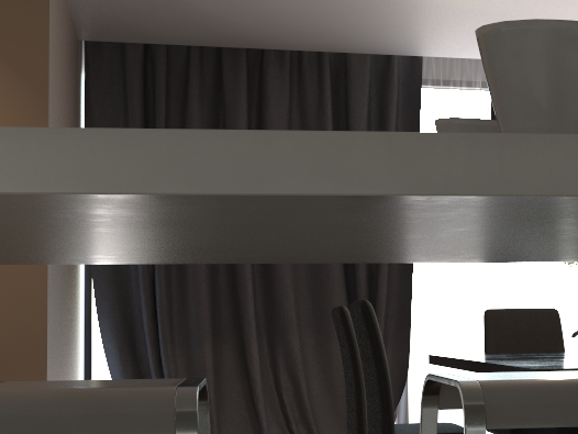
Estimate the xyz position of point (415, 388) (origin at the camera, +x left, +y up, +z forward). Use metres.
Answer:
(-0.80, -1.08, 6.00)

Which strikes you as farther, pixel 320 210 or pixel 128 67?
pixel 128 67

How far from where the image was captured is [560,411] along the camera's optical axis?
1303 mm

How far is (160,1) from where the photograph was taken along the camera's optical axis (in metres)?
4.90

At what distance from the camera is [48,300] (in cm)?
411

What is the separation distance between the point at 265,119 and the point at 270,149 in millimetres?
5283

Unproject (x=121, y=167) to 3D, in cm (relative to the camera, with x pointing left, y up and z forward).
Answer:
(10, 3, 61)

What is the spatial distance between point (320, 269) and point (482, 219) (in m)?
5.11

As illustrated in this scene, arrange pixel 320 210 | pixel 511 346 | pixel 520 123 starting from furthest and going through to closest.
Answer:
1. pixel 511 346
2. pixel 520 123
3. pixel 320 210

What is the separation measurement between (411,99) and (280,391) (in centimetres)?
198

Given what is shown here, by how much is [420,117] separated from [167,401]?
192 inches

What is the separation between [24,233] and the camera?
2.75 ft

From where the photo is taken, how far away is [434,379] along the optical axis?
1.52 metres

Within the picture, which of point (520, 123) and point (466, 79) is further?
point (466, 79)

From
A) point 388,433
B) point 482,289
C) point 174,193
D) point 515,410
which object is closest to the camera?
point 174,193

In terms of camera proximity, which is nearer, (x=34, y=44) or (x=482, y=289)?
(x=34, y=44)

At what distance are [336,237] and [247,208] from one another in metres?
0.23

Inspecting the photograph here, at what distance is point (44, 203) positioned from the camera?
25.5 inches

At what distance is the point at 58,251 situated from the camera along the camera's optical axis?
40.0 inches

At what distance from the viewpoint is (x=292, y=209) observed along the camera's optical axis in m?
0.68

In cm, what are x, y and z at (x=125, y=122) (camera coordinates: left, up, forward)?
(95, 55, 584)

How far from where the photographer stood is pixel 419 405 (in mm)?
5981

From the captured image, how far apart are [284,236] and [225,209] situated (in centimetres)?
20
